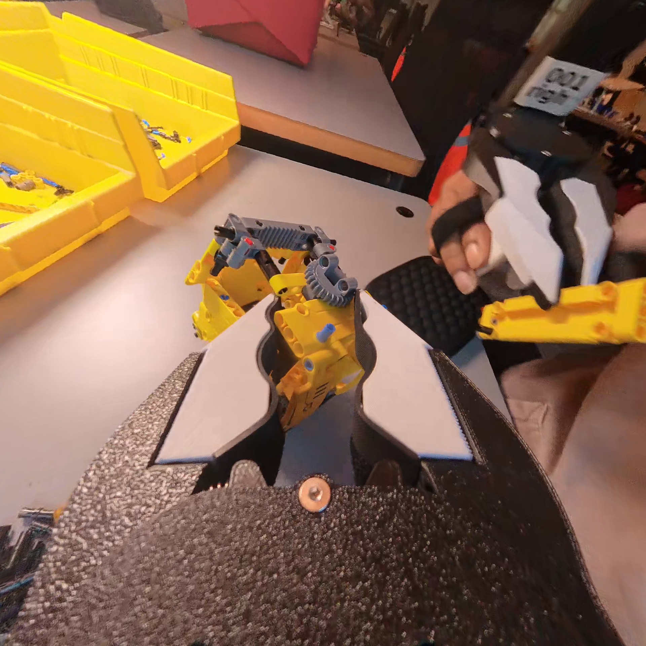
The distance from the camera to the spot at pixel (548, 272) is 13.2 cm.
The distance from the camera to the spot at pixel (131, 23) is 56.2 cm.
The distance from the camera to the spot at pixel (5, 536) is 14.2 cm.
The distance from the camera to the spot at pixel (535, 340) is 14.1 cm.
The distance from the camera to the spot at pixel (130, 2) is 55.5 cm.
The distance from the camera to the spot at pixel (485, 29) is 74.8 cm.
